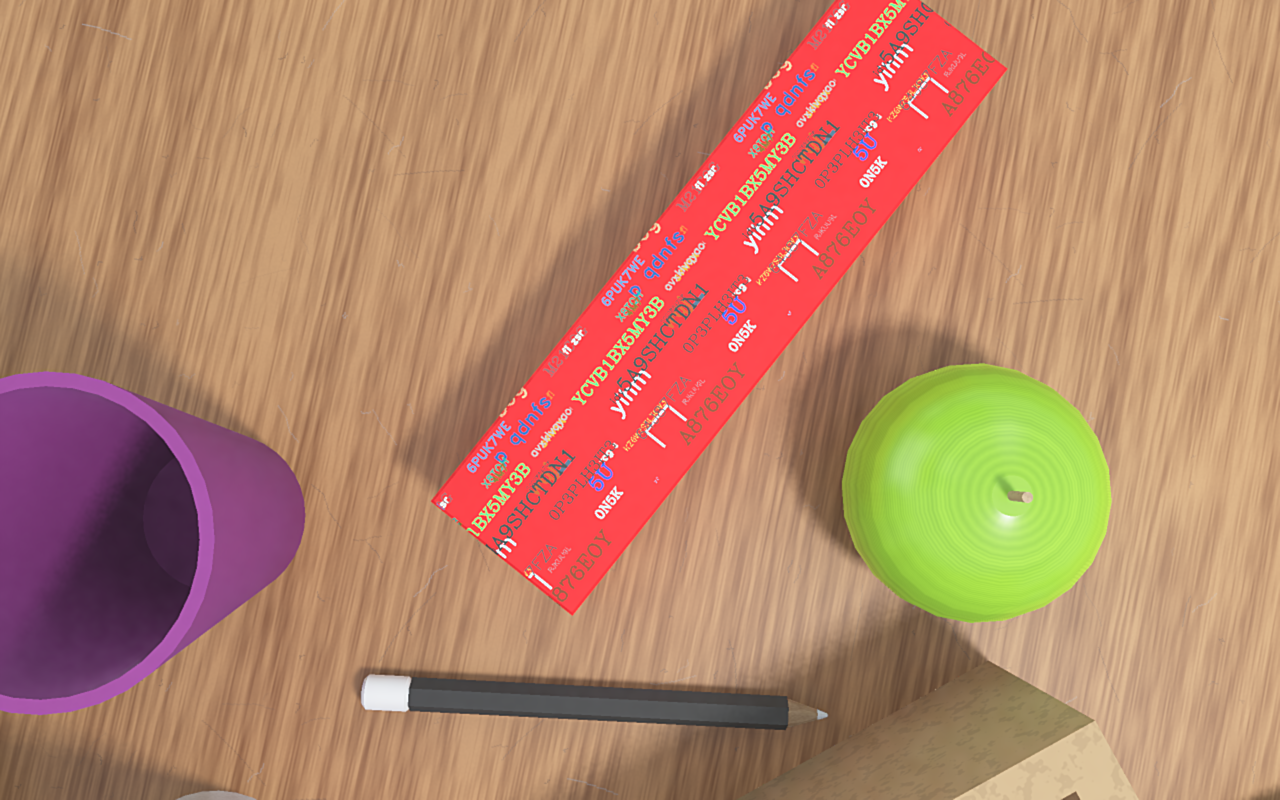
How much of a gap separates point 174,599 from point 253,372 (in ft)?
0.223

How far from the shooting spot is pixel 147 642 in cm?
26.6

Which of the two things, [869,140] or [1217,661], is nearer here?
[869,140]

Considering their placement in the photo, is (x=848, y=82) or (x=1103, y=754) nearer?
(x=1103, y=754)

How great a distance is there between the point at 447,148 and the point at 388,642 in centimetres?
14.7

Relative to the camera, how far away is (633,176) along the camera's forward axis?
13.10 inches

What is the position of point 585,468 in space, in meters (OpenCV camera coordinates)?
(-0.014, 0.018, 0.294)

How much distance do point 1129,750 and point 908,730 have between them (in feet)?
0.239

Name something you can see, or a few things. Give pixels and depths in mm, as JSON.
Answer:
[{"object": "pencil", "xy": [584, 702], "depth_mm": 316}]

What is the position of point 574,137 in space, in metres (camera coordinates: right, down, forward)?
(-0.020, -0.078, 0.333)

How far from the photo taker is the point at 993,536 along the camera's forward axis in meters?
0.267

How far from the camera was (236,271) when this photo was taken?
13.00 inches

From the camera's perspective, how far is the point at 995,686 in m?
0.303

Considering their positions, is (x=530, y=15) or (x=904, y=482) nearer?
(x=904, y=482)

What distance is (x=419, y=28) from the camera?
13.17 inches

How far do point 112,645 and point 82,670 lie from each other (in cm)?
1.9

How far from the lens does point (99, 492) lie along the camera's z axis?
29.9 centimetres

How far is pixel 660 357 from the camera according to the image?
295 millimetres
